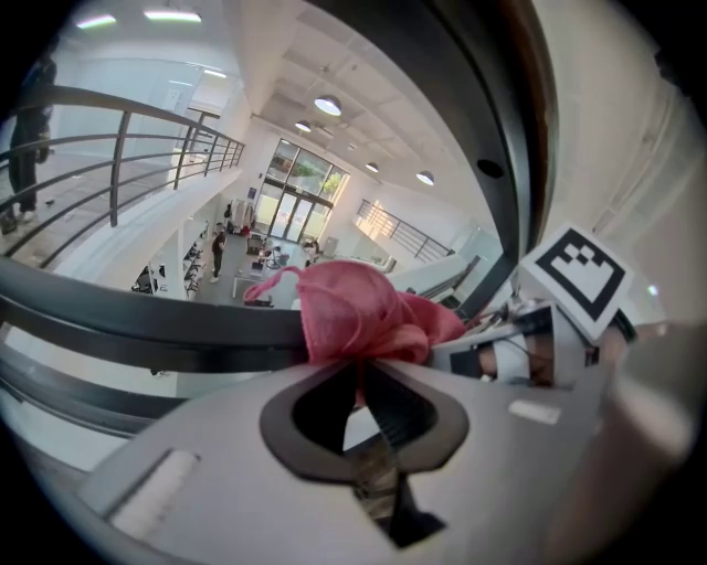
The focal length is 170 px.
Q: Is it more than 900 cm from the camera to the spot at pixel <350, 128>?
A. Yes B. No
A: B. No
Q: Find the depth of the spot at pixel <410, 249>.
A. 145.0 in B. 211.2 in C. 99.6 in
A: B. 211.2 in
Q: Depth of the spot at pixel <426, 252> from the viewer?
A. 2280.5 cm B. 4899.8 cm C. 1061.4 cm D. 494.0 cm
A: D. 494.0 cm
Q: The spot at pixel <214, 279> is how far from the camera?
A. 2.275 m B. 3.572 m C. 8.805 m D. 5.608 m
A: B. 3.572 m
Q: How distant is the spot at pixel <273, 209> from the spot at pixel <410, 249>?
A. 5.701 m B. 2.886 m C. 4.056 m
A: A. 5.701 m
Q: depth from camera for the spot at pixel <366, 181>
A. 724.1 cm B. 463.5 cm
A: A. 724.1 cm
